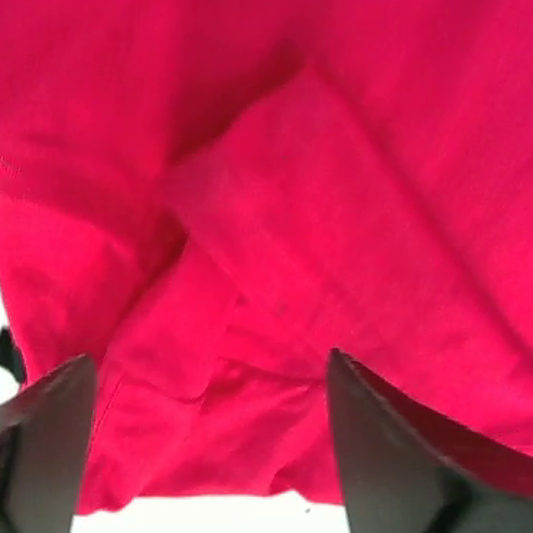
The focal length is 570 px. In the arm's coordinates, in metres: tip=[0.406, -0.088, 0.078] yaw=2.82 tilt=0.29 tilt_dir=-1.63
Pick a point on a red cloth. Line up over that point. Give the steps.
Red cloth: at (259, 161)
Going straight down, the gripper lands at: (222, 254)
Offset right in the picture ≈ 0.011 m
Offset up in the picture ≈ 0.035 m
Picture right, in the arm's axes = (cos(yaw), sin(yaw)) = (cos(2.82), sin(2.82)) = (-0.949, 0.316)
Picture up, in the arm's axes = (-sin(yaw), cos(yaw)) = (-0.316, -0.949)
Move = offset right × picture right + offset up × picture up = 0.011 × (-0.949, 0.316) + 0.035 × (-0.316, -0.949) = (-0.021, -0.030) m
Target = tip + move = (0.406, -0.088) + (-0.021, -0.030) = (0.385, -0.118) m
Distance to move = √((-0.021)² + (-0.030)²) = 0.037 m
Lined up to begin with (within 0.02 m)? 0.037 ≥ 0.02, so no
